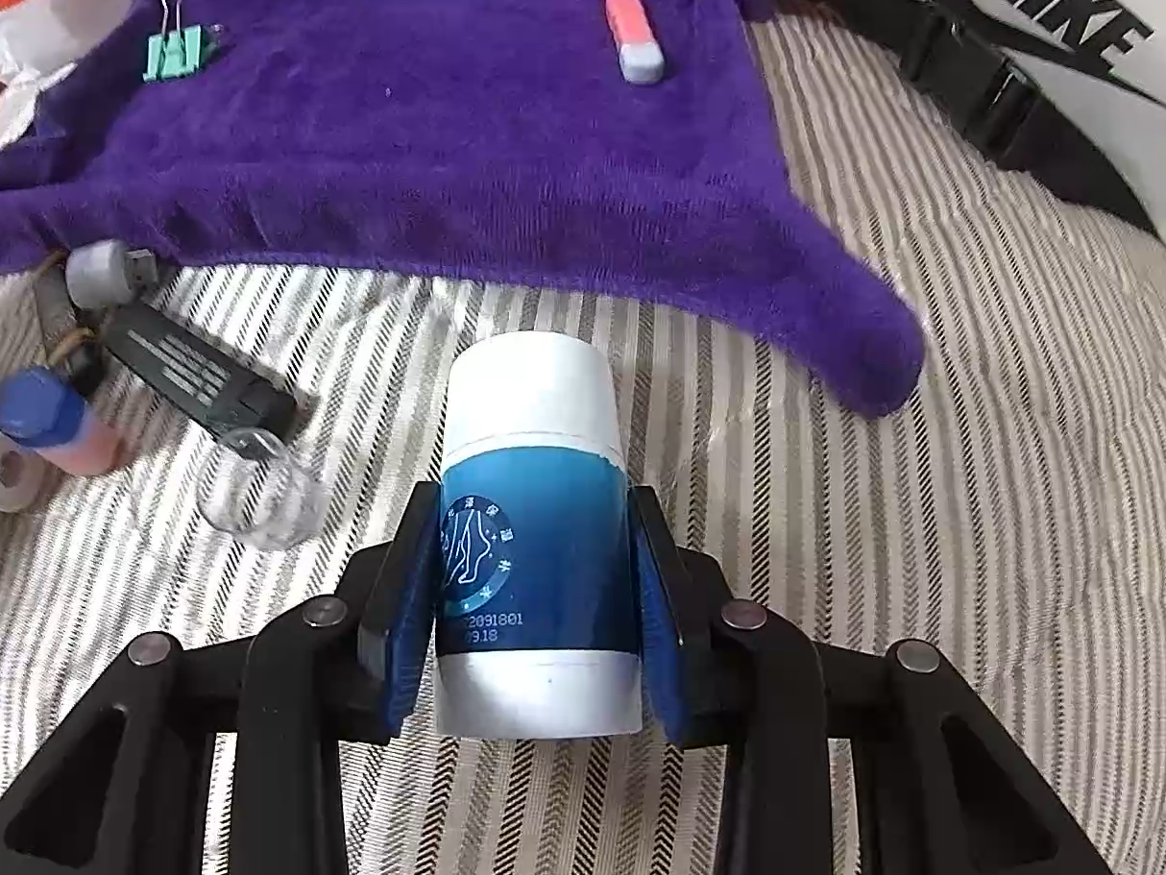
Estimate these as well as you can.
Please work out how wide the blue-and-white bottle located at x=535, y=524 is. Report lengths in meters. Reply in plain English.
The real-world width of the blue-and-white bottle located at x=535, y=524 is close to 0.033 m.
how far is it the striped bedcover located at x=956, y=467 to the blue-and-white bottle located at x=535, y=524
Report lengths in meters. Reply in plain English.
A string stretched from the striped bedcover located at x=956, y=467 to the blue-and-white bottle located at x=535, y=524 would measure 0.120 m.
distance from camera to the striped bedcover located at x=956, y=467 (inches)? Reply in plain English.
The z-distance from the camera to the striped bedcover located at x=956, y=467 is 5.1 in.
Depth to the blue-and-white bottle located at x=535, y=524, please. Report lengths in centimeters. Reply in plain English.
From the viewpoint of this photo, the blue-and-white bottle located at x=535, y=524 is 9.4 cm away.
